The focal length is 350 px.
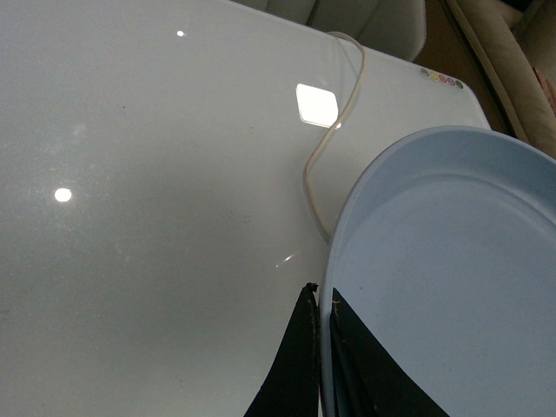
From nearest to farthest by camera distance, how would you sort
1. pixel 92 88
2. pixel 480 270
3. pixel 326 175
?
1. pixel 480 270
2. pixel 92 88
3. pixel 326 175

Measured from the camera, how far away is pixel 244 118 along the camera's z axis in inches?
18.28

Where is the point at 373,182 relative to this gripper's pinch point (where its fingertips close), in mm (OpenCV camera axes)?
(23, -32, 14)

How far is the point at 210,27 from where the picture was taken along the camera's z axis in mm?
520

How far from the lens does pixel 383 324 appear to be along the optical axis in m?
0.12

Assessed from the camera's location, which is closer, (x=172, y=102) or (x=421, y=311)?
(x=421, y=311)

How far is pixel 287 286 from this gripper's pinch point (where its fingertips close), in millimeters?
286

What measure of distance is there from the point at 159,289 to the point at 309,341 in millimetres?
276

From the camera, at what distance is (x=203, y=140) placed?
42.2 cm

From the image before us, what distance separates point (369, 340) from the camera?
0.08 meters

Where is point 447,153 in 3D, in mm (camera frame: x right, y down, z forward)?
(72, -26, 147)

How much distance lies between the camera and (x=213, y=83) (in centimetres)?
47.0

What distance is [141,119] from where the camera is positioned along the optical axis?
0.40 m

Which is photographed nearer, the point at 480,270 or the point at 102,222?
the point at 480,270

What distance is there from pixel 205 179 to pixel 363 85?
374 millimetres

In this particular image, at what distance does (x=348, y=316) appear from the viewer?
0.273 feet

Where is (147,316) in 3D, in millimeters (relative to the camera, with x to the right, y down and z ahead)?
(-117, 92, 308)

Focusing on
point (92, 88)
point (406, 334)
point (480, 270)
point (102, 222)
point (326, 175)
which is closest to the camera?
point (406, 334)

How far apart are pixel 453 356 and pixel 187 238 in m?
0.28

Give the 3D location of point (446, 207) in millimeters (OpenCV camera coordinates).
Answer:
(75, -3, 155)

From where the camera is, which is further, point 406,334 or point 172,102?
point 172,102

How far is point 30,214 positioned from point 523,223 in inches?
14.48

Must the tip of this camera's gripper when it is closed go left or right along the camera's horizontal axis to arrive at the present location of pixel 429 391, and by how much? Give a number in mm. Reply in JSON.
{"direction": "right", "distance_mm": 42}

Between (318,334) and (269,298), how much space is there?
0.963 feet

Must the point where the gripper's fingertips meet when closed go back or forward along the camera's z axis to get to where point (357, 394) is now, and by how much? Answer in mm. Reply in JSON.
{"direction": "back", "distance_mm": 34}

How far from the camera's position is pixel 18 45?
379 millimetres

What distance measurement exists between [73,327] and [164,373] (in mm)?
84
